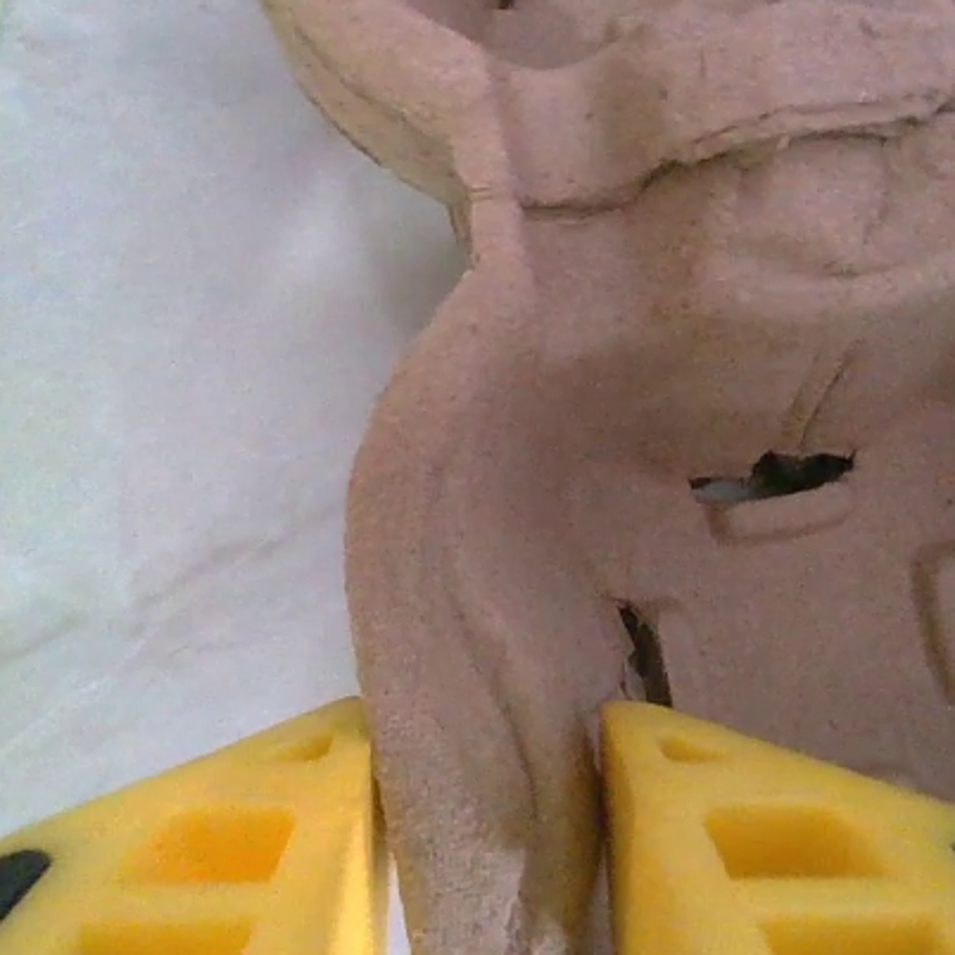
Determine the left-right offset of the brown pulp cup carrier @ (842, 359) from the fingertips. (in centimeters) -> right 3.7 centimeters
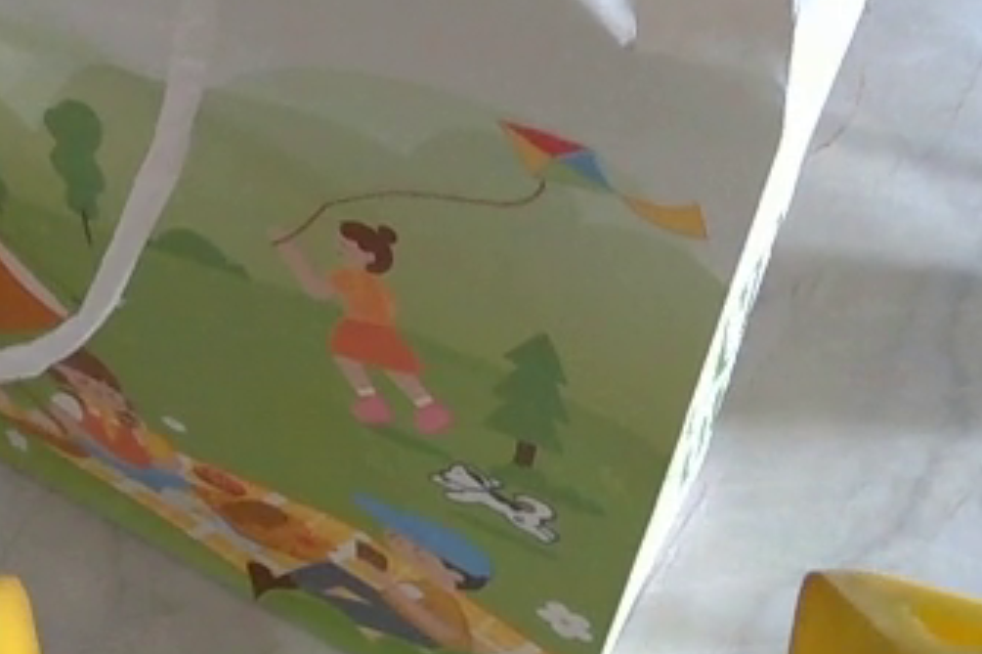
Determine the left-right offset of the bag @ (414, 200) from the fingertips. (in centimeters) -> right 0.1 centimeters
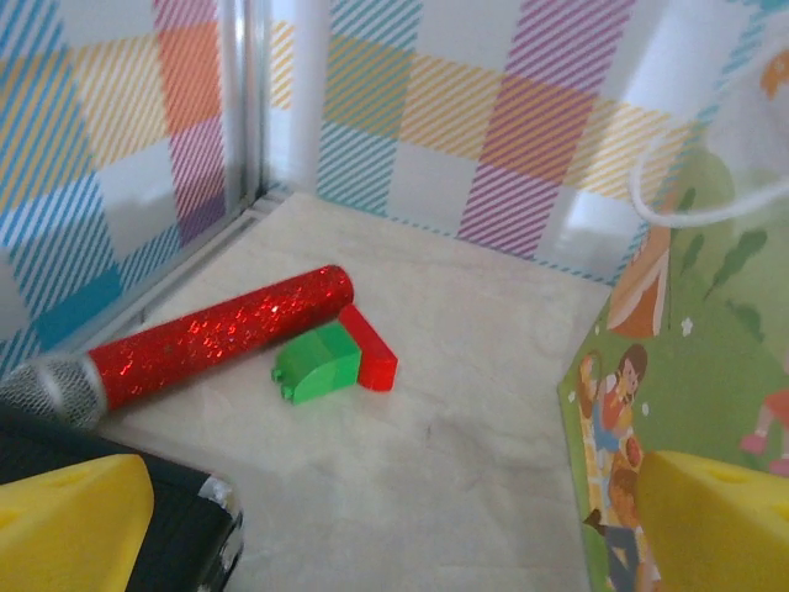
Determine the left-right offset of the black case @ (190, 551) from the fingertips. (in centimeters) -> left 7.4 centimeters
